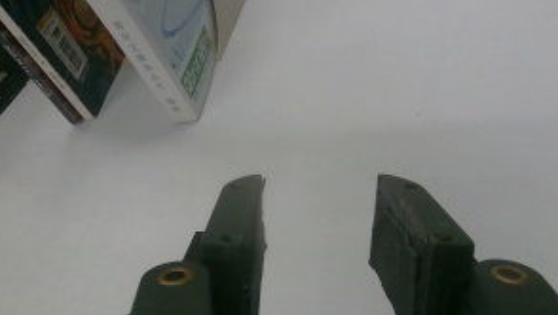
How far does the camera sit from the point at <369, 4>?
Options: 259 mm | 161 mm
259 mm
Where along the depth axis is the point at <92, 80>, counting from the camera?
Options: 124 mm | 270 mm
270 mm
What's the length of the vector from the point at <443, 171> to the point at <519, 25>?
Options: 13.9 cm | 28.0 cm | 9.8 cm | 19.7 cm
9.8 cm
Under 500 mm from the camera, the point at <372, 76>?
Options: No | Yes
Yes
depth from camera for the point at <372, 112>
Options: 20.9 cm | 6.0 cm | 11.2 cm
20.9 cm
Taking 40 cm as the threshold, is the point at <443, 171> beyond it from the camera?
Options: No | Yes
No
